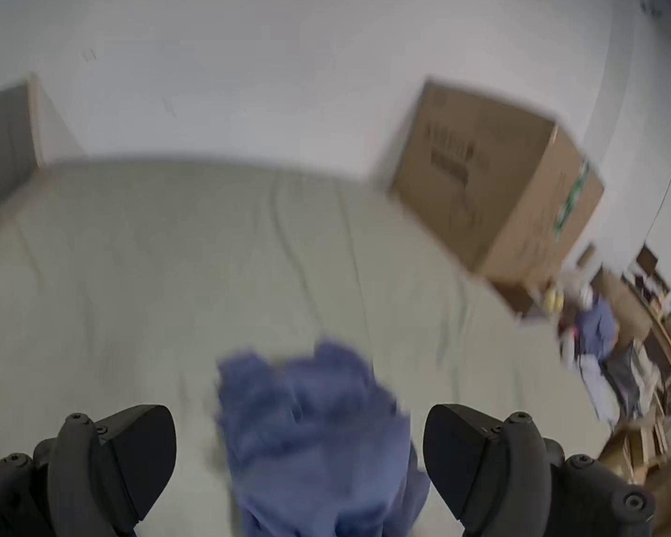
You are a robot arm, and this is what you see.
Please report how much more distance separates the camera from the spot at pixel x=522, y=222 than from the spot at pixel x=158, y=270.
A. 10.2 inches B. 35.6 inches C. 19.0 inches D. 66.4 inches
A. 10.2 inches
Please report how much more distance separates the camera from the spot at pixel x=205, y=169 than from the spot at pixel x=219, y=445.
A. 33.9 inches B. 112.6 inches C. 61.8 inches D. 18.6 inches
D. 18.6 inches
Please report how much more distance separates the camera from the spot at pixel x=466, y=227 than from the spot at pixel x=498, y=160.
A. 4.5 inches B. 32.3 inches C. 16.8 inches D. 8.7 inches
A. 4.5 inches
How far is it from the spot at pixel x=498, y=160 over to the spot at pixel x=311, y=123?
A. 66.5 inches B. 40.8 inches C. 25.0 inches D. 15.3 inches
C. 25.0 inches
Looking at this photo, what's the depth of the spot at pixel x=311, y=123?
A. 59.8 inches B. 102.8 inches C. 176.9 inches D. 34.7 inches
D. 34.7 inches
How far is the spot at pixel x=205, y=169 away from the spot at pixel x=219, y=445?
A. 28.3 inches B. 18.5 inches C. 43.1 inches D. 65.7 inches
A. 28.3 inches
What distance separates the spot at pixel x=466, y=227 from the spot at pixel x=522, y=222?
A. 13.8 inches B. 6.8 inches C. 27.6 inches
B. 6.8 inches
